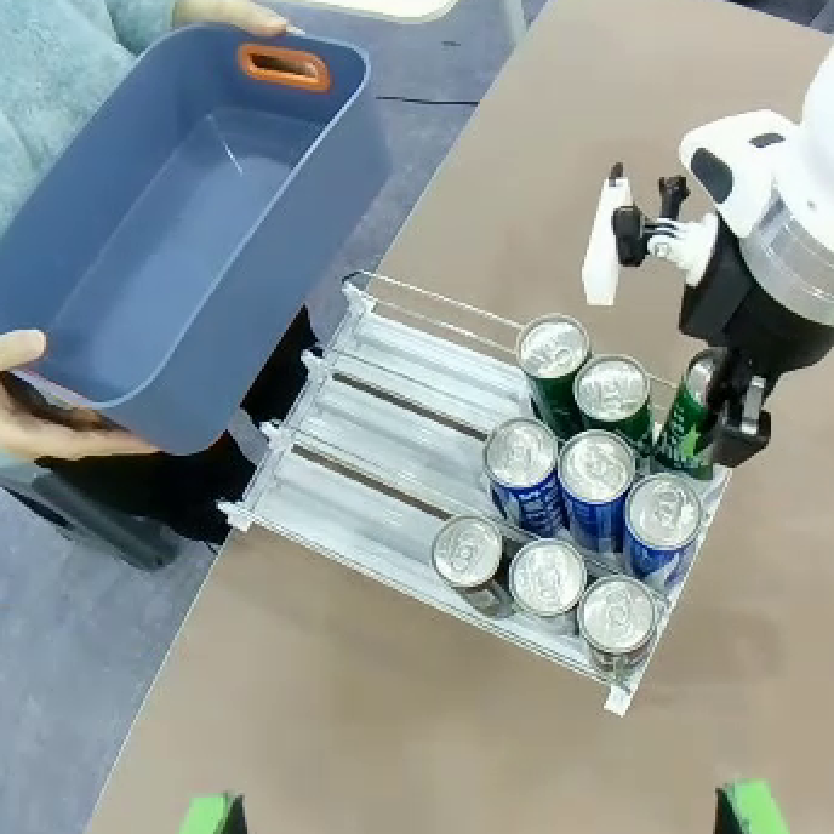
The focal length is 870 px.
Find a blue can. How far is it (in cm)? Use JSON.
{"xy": [520, 447], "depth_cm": 58.6}
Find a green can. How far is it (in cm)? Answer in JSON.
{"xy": [682, 452], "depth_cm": 59.1}
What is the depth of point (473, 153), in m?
0.83
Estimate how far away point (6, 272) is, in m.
0.52
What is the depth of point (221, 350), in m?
0.49
